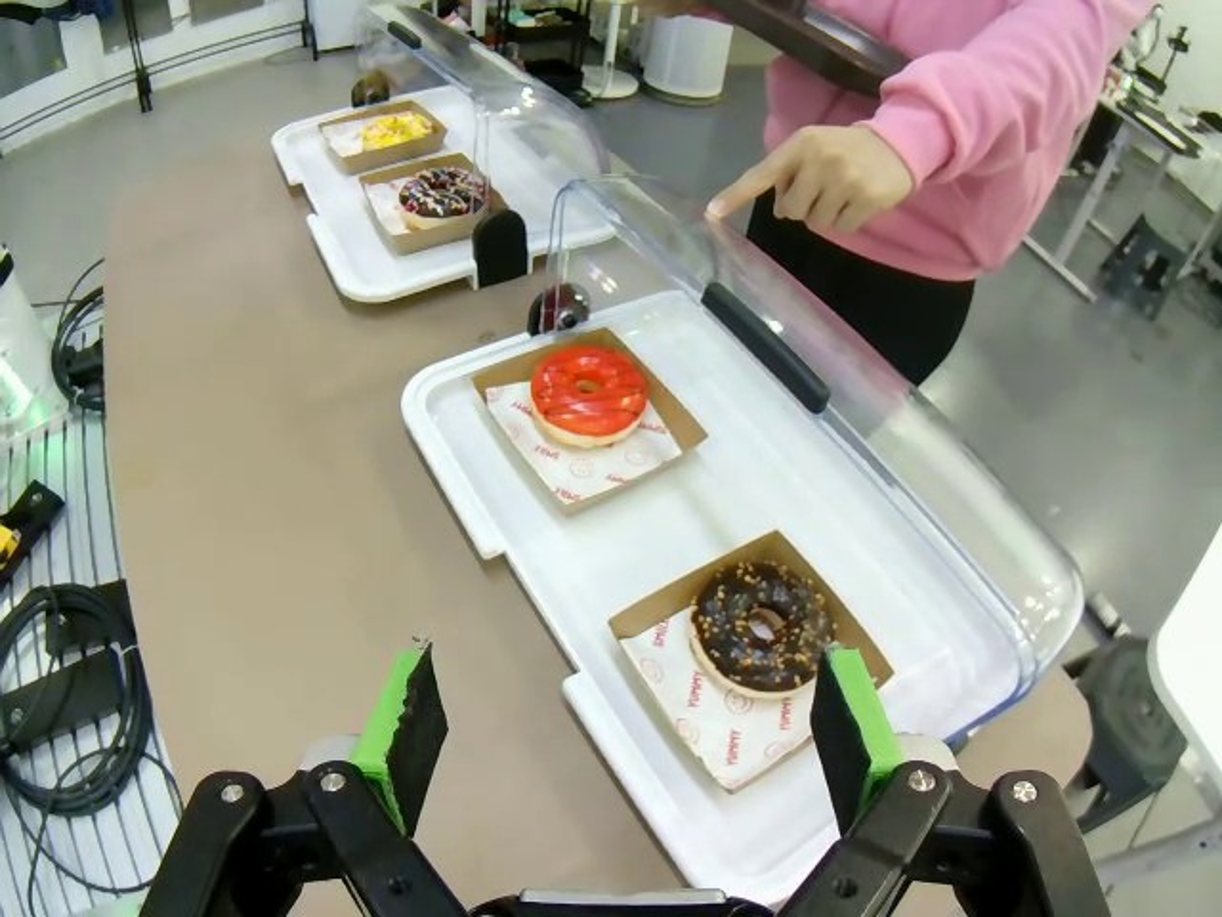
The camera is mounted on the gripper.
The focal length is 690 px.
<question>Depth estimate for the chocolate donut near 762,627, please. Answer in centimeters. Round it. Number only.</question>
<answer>43</answer>
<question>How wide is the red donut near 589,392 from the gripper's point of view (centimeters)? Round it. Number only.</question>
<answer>9</answer>
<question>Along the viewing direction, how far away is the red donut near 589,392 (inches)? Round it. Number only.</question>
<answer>21</answer>
